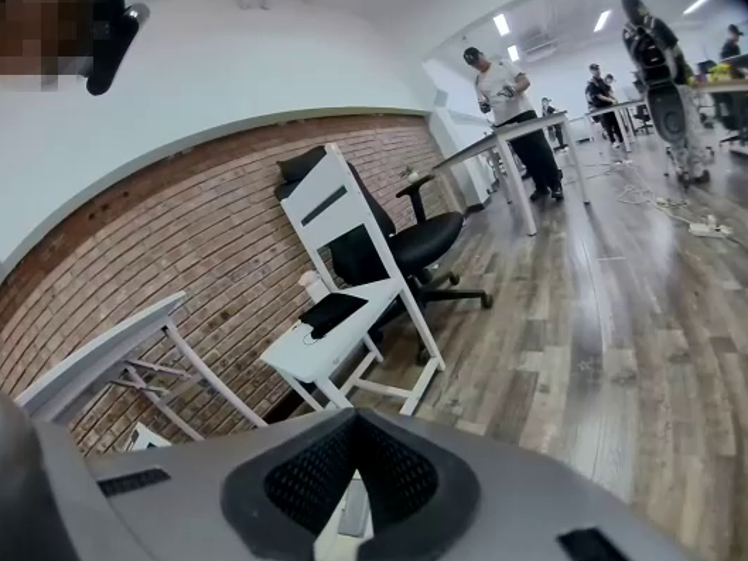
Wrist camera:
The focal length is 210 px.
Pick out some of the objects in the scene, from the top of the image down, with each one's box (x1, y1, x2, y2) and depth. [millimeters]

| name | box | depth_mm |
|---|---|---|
| white desk | [431, 110, 590, 236] | 959 |
| white folding chair | [262, 144, 445, 415] | 680 |
| black office chair | [276, 146, 493, 335] | 824 |

